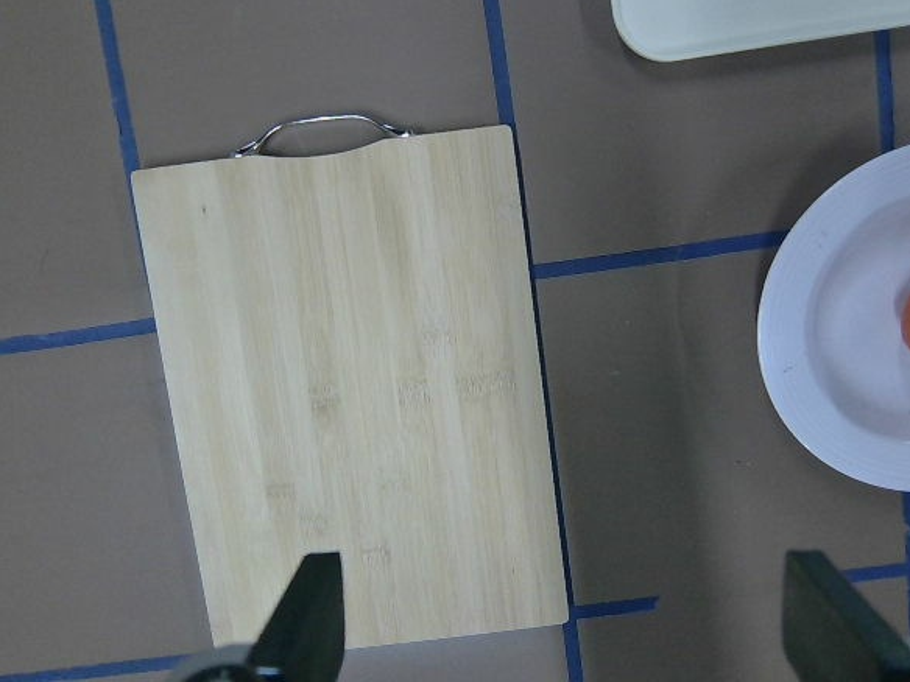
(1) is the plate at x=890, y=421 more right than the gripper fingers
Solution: Yes
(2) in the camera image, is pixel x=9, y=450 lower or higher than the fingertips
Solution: Higher
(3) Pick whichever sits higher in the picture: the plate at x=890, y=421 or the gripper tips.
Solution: The plate at x=890, y=421
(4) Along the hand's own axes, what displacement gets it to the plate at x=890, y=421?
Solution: 0.235 m to the right, then 0.047 m down, then 0.301 m forward
